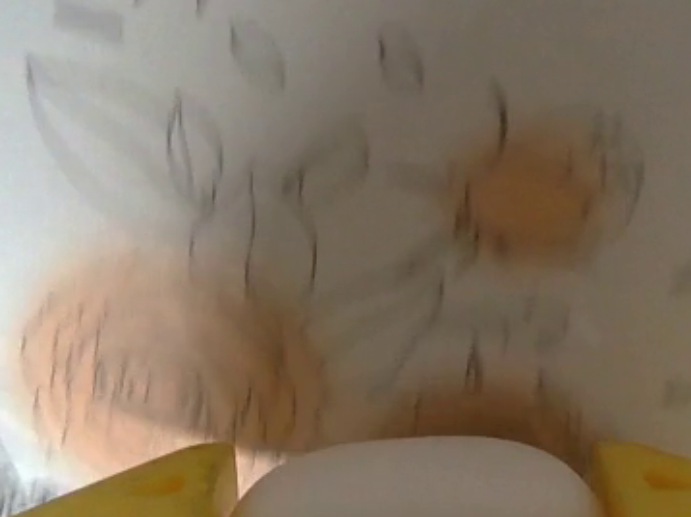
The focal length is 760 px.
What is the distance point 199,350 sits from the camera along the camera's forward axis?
0.099 metres

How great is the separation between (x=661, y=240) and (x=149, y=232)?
6.0 cm

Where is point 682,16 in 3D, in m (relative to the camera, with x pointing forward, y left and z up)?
(0.072, -0.034, 0.025)

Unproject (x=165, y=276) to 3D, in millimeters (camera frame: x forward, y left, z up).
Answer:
(95, 22, -2)

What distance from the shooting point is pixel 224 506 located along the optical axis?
0.091m

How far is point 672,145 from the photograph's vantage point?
0.078m

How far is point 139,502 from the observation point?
3.17 inches

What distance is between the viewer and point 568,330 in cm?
9.0

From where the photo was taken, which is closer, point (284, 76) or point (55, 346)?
point (284, 76)

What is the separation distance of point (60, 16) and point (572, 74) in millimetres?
56

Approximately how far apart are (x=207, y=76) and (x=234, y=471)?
4.8cm

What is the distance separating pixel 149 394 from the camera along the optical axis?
104 mm

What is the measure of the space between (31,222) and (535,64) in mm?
63

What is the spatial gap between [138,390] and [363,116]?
0.160 feet

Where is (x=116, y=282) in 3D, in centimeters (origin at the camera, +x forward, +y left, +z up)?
(9.7, 2.8, -0.3)

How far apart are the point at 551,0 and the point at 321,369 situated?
0.172ft

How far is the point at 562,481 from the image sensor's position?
8.2cm

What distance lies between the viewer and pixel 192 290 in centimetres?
9.6

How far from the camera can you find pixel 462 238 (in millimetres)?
87

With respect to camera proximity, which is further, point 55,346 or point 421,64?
point 55,346
